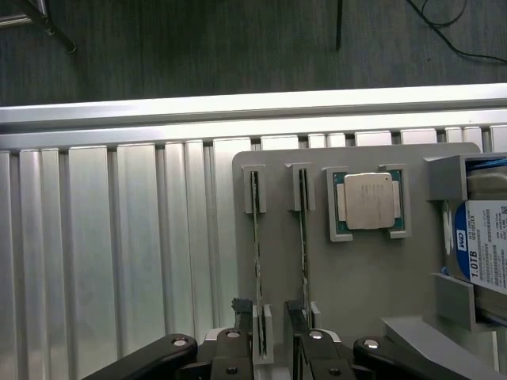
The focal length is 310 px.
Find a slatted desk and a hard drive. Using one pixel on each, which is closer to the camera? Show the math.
Slatted desk: at (119, 254), depth ≈ 25.6 cm
Hard drive: at (484, 245), depth ≈ 20.7 cm
Depths: 20.7 < 25.6
Closer to the camera: hard drive
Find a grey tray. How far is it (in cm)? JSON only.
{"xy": [364, 277], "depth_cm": 25.1}
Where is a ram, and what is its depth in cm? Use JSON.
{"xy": [256, 237], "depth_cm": 23.6}
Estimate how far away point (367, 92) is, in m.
0.267
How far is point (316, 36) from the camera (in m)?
1.140
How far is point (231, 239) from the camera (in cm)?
25.5
